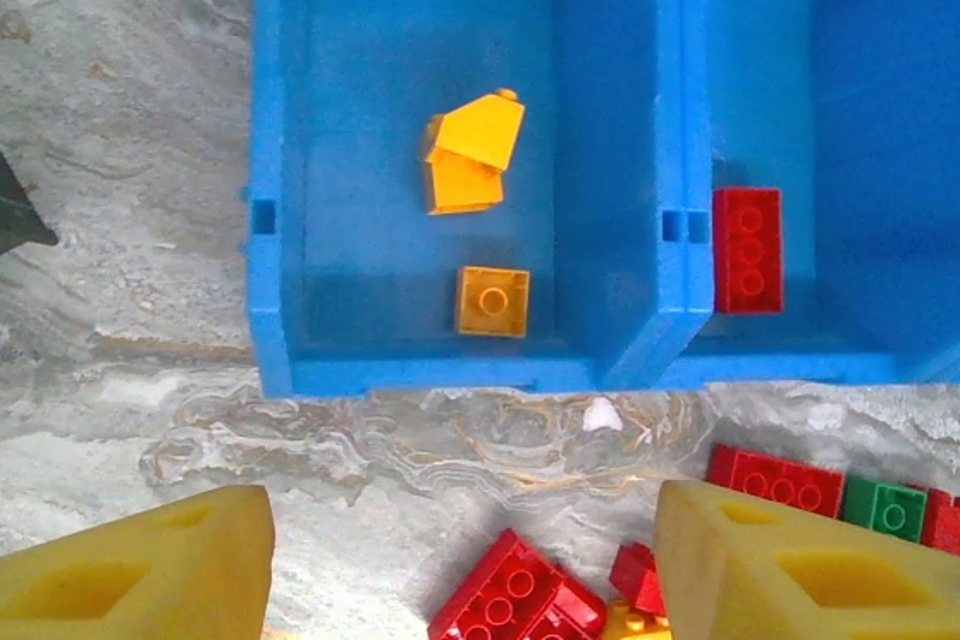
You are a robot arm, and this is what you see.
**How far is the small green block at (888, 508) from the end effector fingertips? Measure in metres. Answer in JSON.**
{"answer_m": 0.361}

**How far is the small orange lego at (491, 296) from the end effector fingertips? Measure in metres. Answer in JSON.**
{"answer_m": 0.233}

